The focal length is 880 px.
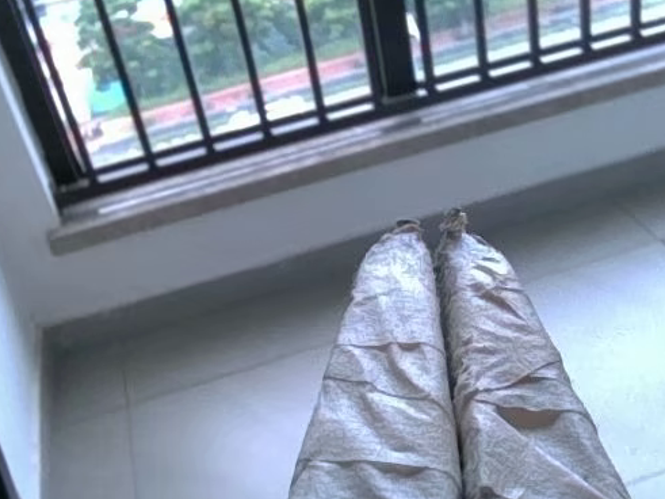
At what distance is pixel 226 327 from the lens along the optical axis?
2203mm

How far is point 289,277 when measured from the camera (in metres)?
2.292

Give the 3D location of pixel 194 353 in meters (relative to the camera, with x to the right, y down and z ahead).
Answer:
(-0.338, 0.255, 2.155)

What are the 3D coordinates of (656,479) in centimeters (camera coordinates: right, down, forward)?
(56.4, 40.0, 149.6)

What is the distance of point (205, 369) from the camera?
2.111 metres

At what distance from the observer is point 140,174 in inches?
90.29

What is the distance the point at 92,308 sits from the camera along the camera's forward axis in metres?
2.183

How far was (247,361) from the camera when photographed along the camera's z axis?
6.868ft

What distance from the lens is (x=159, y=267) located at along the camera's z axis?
2.175 metres

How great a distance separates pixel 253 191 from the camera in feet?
7.116

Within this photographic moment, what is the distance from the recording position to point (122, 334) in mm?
2259
